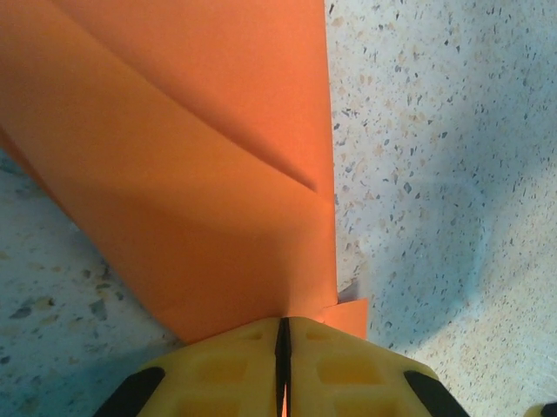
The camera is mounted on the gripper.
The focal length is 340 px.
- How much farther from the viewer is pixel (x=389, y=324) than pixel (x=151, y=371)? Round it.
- approx. 7 cm
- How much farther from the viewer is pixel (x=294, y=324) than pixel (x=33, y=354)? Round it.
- approx. 2 cm
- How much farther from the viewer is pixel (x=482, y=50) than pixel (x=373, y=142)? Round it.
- approx. 3 cm
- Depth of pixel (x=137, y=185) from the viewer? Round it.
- approx. 6 cm
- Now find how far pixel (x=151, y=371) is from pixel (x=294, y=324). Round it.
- approx. 3 cm
